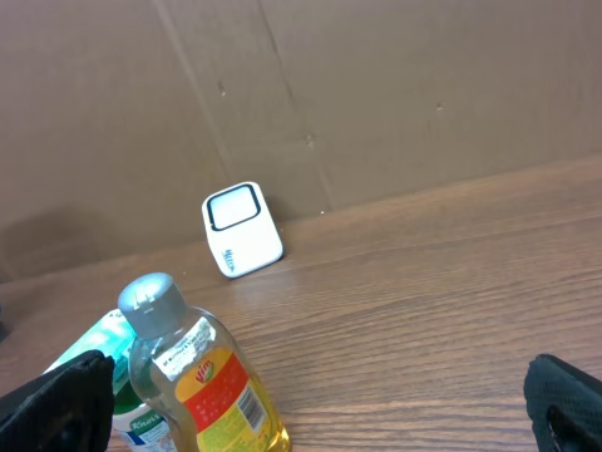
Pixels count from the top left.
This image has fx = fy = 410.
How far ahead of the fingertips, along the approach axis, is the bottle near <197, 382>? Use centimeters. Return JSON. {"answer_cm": 9.8}
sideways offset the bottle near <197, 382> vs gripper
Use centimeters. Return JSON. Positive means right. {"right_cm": -7.6}
